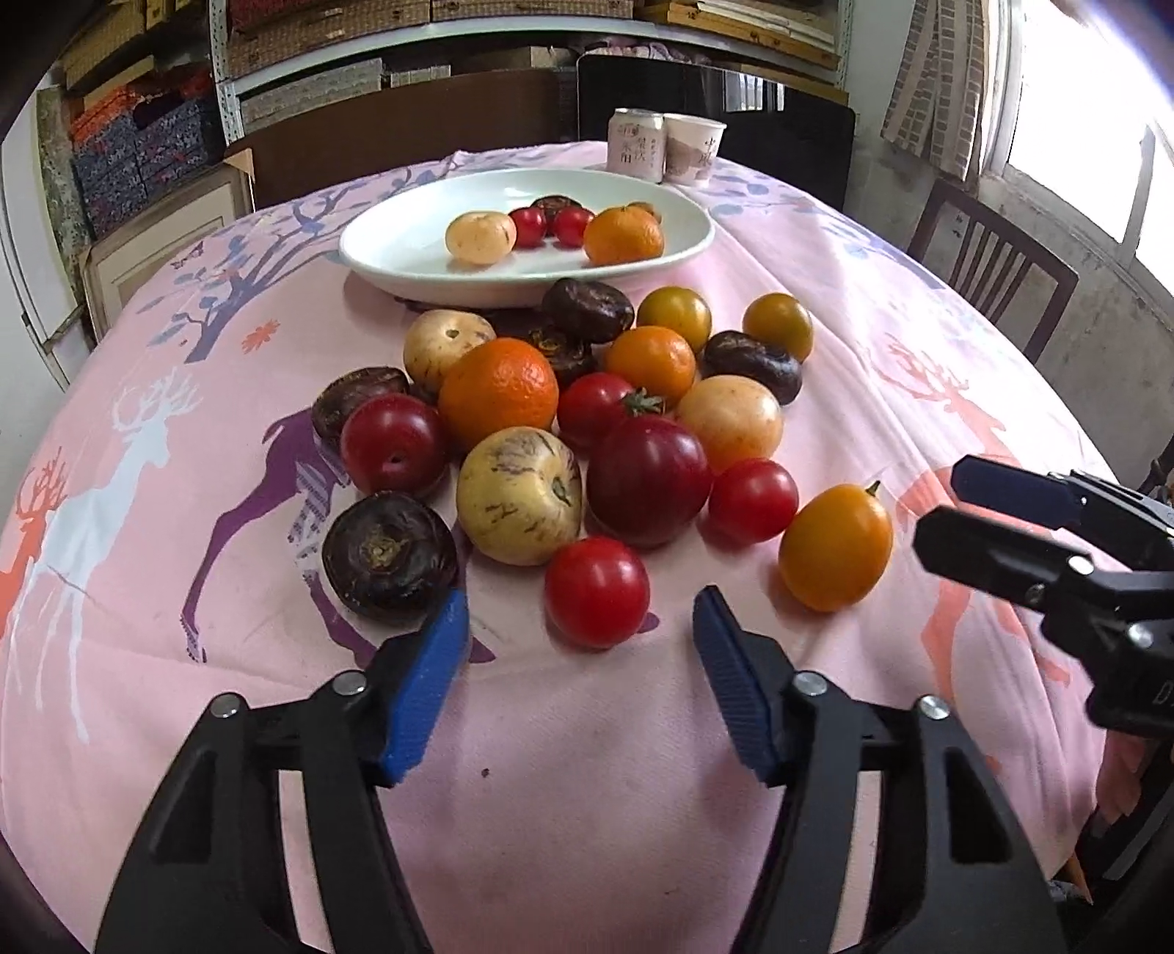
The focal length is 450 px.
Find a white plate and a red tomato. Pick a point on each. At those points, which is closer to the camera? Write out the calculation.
White plate: pixel (397, 250), depth ≈ 27.2 cm
Red tomato: pixel (599, 591), depth ≈ 11.3 cm
Depths: 11.3 < 27.2
Closer: red tomato
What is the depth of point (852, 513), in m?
0.115
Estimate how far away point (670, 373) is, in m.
0.170
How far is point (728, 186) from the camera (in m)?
0.427
